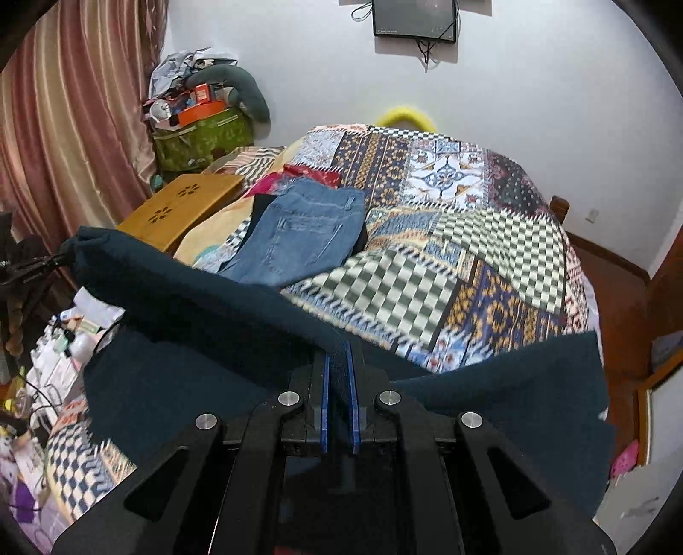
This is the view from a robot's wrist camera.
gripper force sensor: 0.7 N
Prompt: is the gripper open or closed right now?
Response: it's closed or very nearly closed, with its two fingertips close together.

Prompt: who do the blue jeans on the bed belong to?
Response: can't tell from the photo

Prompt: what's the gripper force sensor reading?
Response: 0.7 N

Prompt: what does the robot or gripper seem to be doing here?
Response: it seems to be handling a dark piece of cloth over a bed, maybe to fold it or spread it out.

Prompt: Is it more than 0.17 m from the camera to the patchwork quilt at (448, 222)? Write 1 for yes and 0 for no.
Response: 1

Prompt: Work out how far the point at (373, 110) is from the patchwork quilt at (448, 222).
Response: roughly 1.180 m

